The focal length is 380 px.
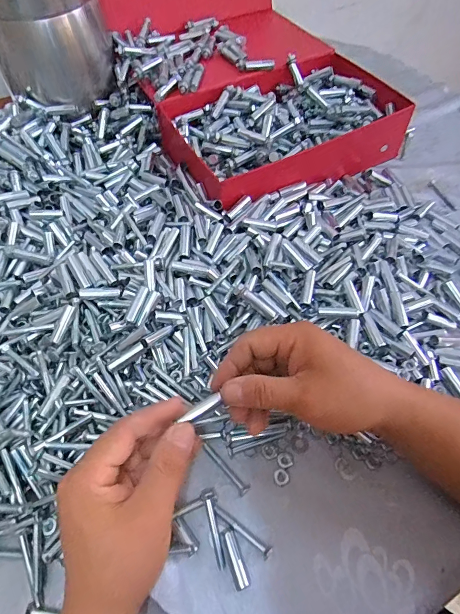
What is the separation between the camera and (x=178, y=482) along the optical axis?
23.8 cm

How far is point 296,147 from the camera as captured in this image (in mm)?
524

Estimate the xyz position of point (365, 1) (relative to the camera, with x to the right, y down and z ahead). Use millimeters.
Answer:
(366, -824, 1013)

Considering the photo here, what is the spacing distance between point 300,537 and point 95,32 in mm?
649

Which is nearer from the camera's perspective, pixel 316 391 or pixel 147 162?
pixel 316 391

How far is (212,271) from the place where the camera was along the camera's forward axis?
40.8cm

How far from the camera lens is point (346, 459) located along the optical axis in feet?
1.10

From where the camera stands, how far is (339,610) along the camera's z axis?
0.28 meters

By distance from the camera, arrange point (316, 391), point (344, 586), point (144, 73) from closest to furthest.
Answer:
point (316, 391) → point (344, 586) → point (144, 73)

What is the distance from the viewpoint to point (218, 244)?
1.395 feet

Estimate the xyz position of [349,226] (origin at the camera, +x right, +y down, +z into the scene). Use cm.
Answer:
(14.9, -10.1, 46.7)

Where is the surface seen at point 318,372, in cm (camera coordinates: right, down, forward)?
(6.2, 4.6, 26.3)

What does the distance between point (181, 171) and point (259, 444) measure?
0.34m

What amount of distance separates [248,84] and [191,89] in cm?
8.7

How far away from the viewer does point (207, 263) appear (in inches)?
16.29

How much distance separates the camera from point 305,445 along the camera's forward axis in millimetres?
343

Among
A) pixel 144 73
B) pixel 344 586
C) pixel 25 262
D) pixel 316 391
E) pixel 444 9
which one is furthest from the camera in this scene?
pixel 444 9

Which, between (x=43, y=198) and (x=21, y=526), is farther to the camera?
(x=43, y=198)

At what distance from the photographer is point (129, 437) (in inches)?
9.84

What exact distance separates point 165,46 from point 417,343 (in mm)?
545

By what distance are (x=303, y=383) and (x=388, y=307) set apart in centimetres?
17.6

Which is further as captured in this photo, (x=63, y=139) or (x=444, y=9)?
(x=444, y=9)

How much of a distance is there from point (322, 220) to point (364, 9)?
0.96 m
